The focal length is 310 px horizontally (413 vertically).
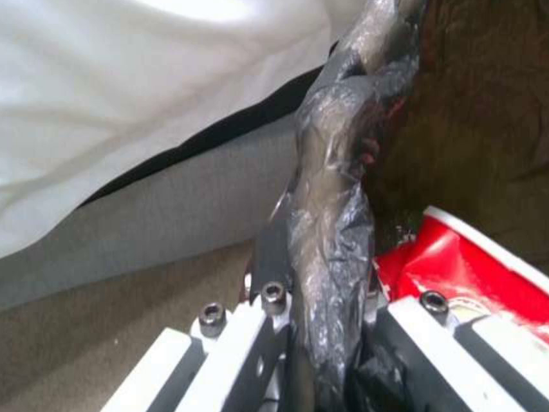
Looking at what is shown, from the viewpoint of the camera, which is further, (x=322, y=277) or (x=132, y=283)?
(x=132, y=283)

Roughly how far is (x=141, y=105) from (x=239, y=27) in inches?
3.14

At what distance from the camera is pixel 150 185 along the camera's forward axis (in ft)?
1.148

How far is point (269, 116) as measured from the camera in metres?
0.354

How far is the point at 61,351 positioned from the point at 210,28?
353 millimetres

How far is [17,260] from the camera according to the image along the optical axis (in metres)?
0.351

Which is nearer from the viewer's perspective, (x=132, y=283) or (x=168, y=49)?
(x=168, y=49)

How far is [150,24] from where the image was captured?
185mm

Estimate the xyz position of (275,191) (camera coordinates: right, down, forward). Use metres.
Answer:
(0.001, -0.014, 0.423)

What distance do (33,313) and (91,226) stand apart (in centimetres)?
13.3

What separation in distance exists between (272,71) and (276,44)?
0.025 metres

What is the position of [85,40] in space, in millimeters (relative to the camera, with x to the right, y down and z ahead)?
(-106, -70, 174)

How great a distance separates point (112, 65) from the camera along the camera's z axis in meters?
0.189

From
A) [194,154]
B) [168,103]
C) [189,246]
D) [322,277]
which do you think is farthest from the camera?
[189,246]

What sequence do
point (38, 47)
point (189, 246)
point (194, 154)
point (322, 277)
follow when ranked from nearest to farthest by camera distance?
point (322, 277)
point (38, 47)
point (194, 154)
point (189, 246)

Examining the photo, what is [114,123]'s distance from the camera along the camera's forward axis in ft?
0.706

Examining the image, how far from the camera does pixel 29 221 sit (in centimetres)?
23.0

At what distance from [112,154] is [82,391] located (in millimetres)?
246

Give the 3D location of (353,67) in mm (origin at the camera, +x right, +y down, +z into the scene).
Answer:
(30, -40, 120)

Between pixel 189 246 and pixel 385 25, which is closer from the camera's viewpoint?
pixel 385 25

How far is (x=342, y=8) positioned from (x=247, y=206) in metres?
0.220

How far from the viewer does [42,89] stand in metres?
0.178

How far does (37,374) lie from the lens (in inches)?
14.28
